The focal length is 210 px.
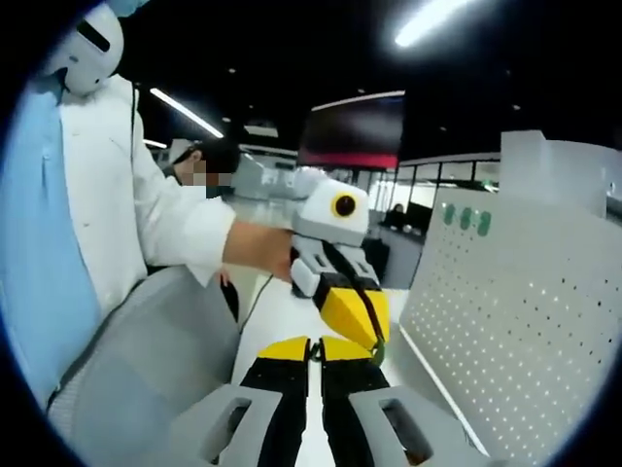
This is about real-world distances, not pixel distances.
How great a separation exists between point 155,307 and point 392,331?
502 millimetres

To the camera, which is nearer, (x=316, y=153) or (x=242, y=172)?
(x=316, y=153)

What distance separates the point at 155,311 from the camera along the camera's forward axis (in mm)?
187

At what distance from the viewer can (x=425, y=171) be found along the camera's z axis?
4.185 m

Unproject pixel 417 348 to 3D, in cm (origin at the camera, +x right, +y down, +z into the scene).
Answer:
(23.5, 24.8, 38.3)

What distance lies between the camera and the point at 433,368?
311mm

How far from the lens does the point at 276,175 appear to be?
5.831 meters

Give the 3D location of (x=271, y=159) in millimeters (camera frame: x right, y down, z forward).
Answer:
(-1317, -2492, 5871)

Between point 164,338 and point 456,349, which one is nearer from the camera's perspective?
point 164,338

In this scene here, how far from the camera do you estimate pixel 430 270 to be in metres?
0.409

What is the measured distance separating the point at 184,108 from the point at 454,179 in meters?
5.932

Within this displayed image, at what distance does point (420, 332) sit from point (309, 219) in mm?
387

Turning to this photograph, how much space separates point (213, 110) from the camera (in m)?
3.537

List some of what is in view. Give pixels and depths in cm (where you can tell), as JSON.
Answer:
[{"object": "pegboard", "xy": [506, 321]}, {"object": "pale bench", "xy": [292, 311], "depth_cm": 49.1}, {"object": "lab coat", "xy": [126, 213]}]

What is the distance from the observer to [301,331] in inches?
16.66

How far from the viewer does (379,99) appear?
2.137 feet

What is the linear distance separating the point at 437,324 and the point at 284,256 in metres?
0.342

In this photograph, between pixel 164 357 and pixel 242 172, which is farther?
pixel 242 172
